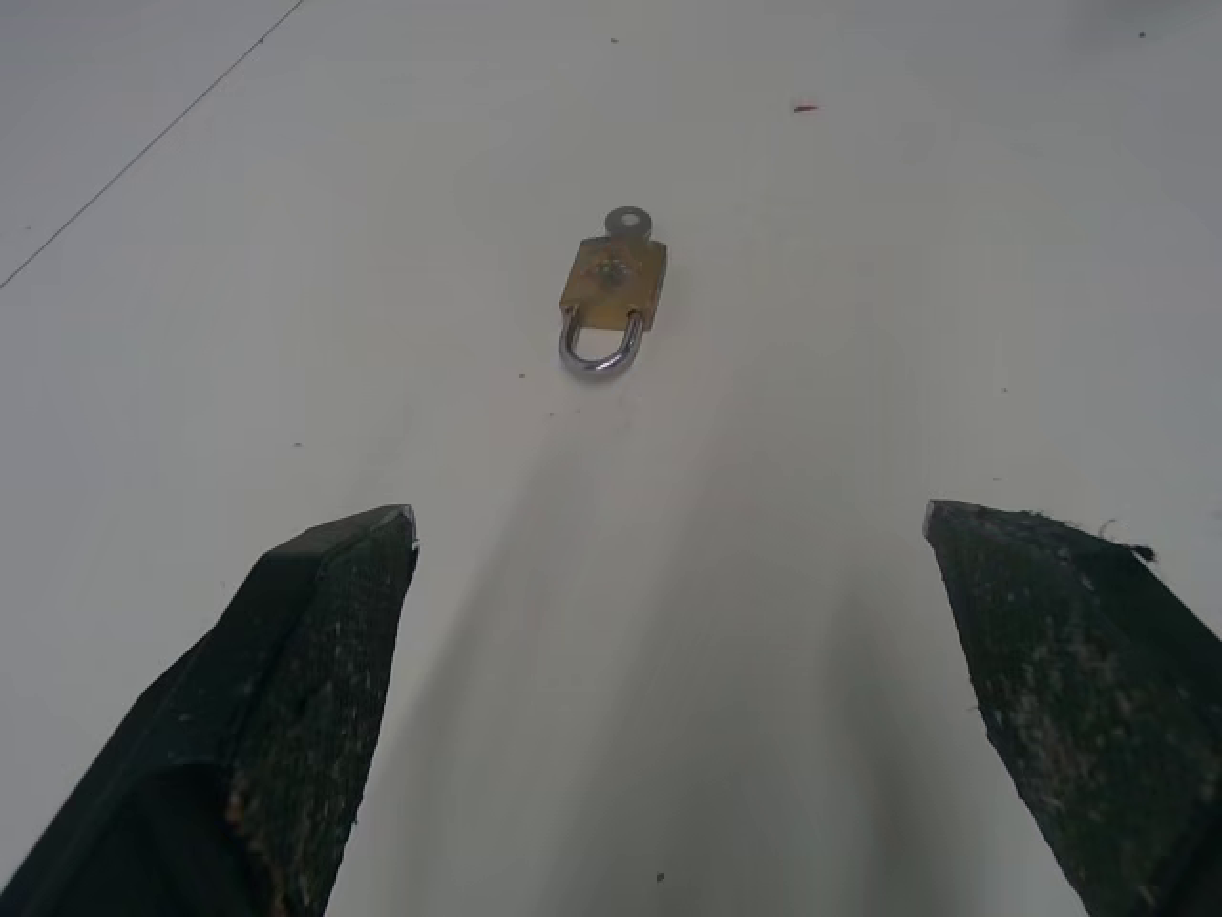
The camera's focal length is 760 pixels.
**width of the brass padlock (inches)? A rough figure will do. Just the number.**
1

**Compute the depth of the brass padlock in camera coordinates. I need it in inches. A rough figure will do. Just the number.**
7

